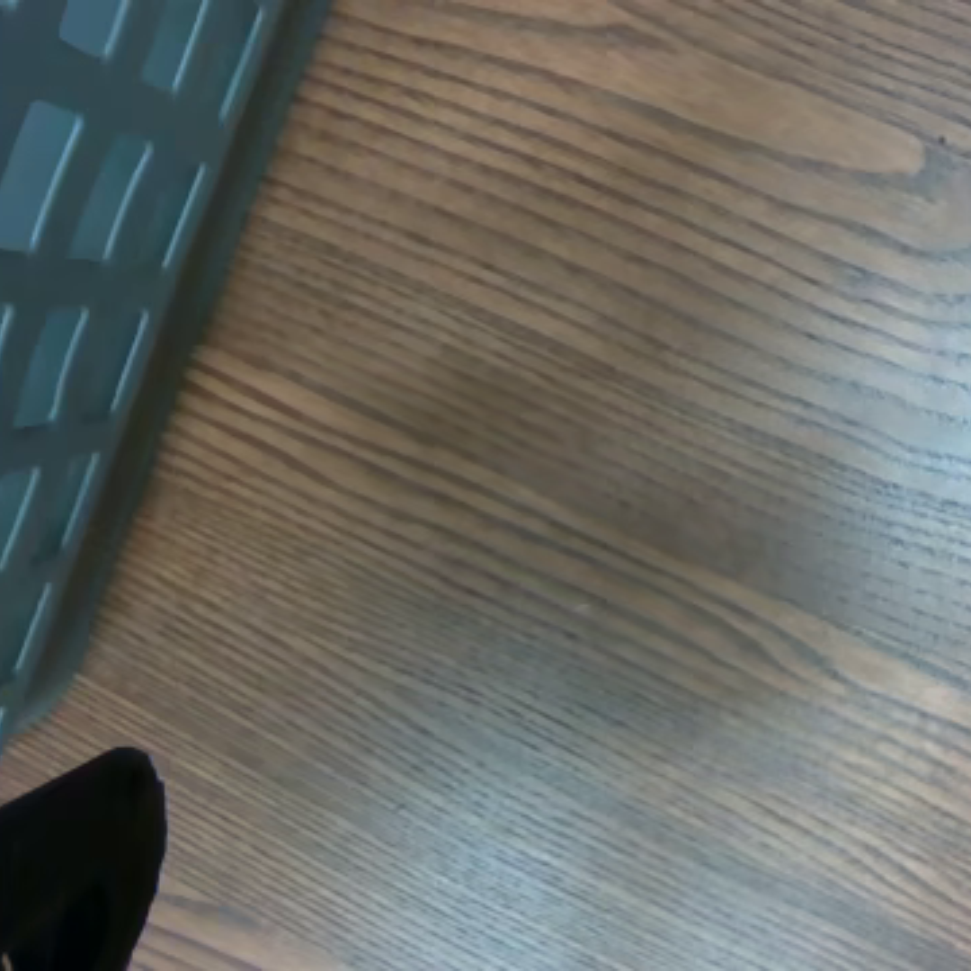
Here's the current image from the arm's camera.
From the end effector fingertips to the grey plastic basket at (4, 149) it is 14.1 centimetres.
